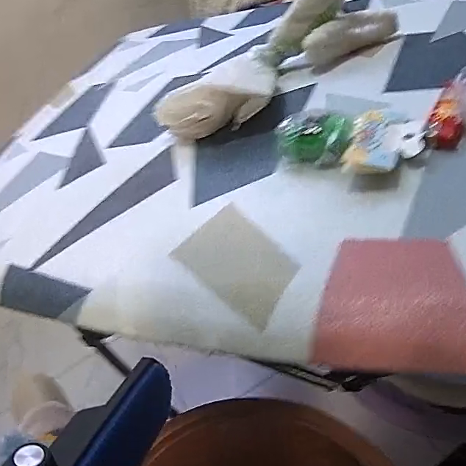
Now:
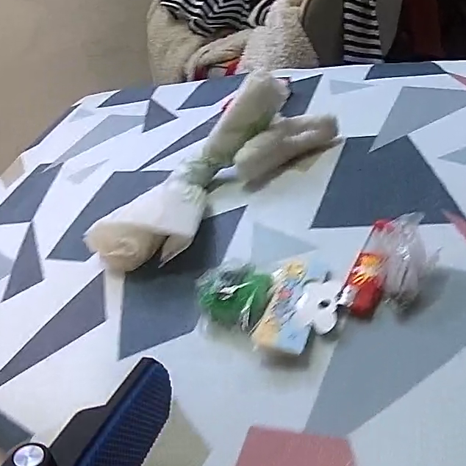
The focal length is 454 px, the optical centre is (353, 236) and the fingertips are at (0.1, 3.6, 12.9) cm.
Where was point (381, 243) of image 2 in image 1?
[458, 90]
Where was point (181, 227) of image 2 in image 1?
[259, 89]
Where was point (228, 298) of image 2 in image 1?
[313, 135]
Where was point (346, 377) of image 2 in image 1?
[437, 193]
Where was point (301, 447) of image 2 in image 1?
[399, 253]
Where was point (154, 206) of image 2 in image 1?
[231, 72]
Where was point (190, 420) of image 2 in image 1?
[276, 244]
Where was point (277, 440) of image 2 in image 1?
[372, 249]
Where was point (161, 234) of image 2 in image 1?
[239, 94]
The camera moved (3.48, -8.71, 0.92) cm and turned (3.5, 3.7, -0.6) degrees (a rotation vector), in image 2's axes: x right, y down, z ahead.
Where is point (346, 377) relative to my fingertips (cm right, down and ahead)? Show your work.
Same point in image 1: (437, 193)
Lens distortion: small
Without the rotation = (437, 193) rotated by (-3.5, -3.7, 0.6) degrees = (407, 222)
Shift in y = 222 - 377 = -155 px
Pixels from centre = 222 - 236 = -14 px
Depth = (focal length * move down - pixels from centre * move ahead) / shift = (454 * (-8.71) - (-14) * 0.92) / (-155) = (-3954.34 - (-12.88)) / (-155) = -3941.46 / (-155) = 25.4 cm
Right of the camera: about -0.4 cm
Down from the camera: about 8.1 cm
From the fingertips = (right, down, depth) - fingertips = (-0.4, 8.1, 25.4) - (0.1, 3.6, 12.9) = (-0.5, 4.5, 12.5) cm
Would closing now pinch that exact spot? no
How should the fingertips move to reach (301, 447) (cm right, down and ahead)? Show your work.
Same point in image 1: (399, 253)
Lens distortion: too large to triangulate
Estimated depth: about 21.5 cm
Right of the camera: about -2.7 cm
Down from the camera: about 10.9 cm
From the fingertips = (right, down, depth) - fingertips = (-2.7, 10.9, 21.5) - (0.1, 3.6, 12.9) = (-2.8, 7.3, 8.6) cm
Would closing now pinch that exact spot? no
